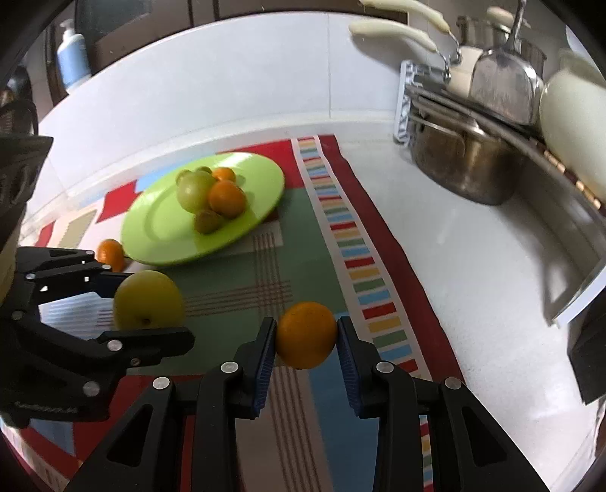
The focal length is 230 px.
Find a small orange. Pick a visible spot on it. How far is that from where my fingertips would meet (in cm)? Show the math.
Where the fingertips would meet: at (308, 324), depth ~ 12.9 cm
Small orange: at (305, 335), depth ~ 10.3 cm
Ahead = object depth - fingertip depth = 10.3 - 12.9 = -2.6 cm
Right of the fingertips ~ -0.1 cm
Down from the fingertips ~ -0.2 cm
Total distance = sqrt(ahead**2 + right**2 + down**2) = sqrt((-2.6)**2 + (-0.1)**2 + (-0.2)**2) = 2.6 cm
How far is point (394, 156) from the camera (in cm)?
34.4
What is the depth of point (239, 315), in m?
0.175
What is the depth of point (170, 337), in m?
0.102
